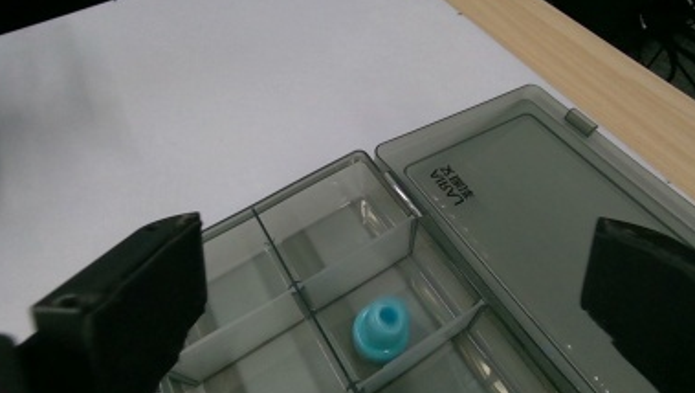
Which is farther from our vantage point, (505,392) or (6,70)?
(6,70)

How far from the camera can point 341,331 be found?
0.200m

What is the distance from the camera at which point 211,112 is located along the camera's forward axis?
0.294 meters

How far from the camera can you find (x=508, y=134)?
0.248 m

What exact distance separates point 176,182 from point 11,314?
113mm

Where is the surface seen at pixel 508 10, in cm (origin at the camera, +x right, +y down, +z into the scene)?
(14.8, -17.1, 36.2)

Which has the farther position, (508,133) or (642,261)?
(508,133)

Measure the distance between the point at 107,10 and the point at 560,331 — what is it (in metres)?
0.450

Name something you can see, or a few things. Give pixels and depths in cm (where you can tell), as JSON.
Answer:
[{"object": "organizer box", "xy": [479, 217], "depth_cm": 21.7}, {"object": "ring", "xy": [382, 327]}]

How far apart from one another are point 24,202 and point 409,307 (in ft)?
0.842

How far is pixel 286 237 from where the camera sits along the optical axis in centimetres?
23.0

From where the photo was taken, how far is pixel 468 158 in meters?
0.237

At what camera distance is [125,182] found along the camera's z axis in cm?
26.5

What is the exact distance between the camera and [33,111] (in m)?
0.310

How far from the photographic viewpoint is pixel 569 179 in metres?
0.233

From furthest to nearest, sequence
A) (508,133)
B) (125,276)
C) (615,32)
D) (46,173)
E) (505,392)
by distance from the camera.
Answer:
(615,32) > (46,173) > (508,133) > (505,392) > (125,276)

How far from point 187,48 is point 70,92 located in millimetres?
98

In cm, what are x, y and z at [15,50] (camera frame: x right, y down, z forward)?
(-29.2, -12.9, 35.4)
